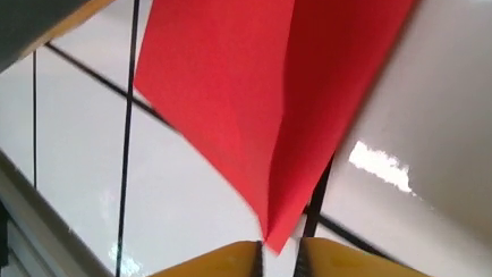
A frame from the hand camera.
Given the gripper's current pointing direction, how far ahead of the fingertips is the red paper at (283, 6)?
Around 6 cm.
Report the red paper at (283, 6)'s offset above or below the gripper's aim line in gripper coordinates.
Up by 4 cm.
